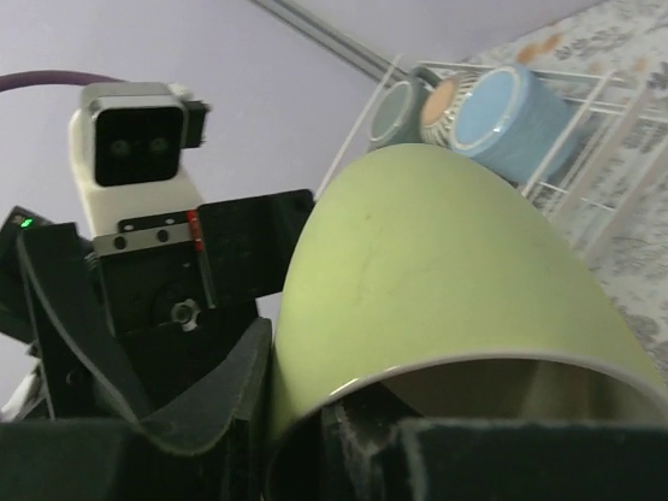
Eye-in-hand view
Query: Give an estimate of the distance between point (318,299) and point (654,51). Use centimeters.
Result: approx 60.1 centimeters
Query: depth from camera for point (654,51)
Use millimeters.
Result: I'd say 560 millimeters.
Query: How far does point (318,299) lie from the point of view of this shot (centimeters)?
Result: 10.5 centimeters.
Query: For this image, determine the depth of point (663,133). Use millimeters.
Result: Looks like 511 millimeters.
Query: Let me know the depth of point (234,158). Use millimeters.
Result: The depth is 854 millimeters.
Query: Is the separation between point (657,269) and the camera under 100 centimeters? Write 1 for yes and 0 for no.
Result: 1
